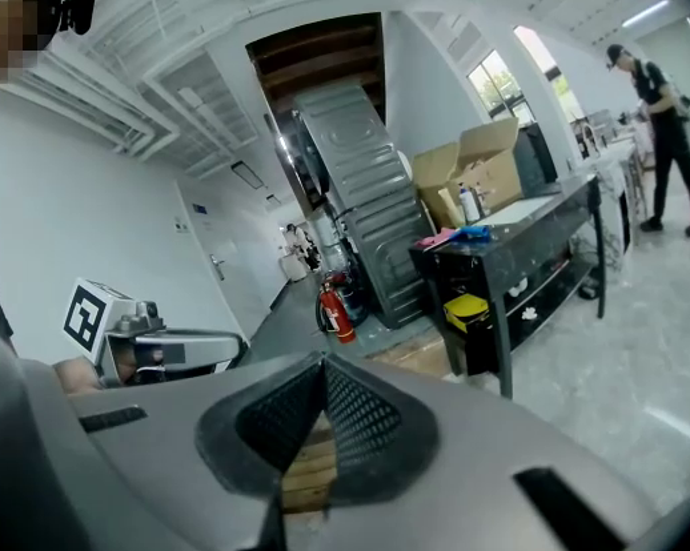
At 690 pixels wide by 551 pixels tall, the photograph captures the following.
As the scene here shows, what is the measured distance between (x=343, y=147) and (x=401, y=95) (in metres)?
1.427

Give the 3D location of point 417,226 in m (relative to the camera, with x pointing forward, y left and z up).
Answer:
(1.227, -0.465, 0.302)

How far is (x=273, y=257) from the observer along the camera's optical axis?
4457 millimetres

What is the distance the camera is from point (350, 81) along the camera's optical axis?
0.982 meters

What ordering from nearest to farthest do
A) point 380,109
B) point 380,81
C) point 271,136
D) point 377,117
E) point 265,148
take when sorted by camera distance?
point 377,117
point 380,81
point 380,109
point 271,136
point 265,148

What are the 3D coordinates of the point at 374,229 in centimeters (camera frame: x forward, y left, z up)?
(118.8, -18.3, 27.5)

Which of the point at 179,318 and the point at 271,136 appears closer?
the point at 179,318

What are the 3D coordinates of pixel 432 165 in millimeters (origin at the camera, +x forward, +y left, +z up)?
(1104, -557, 669)

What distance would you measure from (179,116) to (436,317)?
271.6cm

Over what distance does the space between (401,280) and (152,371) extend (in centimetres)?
126.6

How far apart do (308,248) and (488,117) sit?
3.431 metres

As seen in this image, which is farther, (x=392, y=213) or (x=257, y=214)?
(x=257, y=214)

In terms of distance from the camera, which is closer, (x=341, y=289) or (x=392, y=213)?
(x=392, y=213)

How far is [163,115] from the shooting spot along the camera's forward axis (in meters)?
0.959

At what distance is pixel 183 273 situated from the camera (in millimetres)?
1457

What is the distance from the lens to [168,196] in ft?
4.883

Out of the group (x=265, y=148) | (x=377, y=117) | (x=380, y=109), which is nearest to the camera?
(x=377, y=117)

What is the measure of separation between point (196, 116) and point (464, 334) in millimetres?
2600

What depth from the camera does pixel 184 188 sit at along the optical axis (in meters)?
1.798

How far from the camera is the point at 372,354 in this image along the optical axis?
48.38 inches

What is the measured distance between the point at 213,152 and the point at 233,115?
0.522 m

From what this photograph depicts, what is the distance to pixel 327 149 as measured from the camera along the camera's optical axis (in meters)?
1.050

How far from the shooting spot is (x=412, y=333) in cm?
124.9
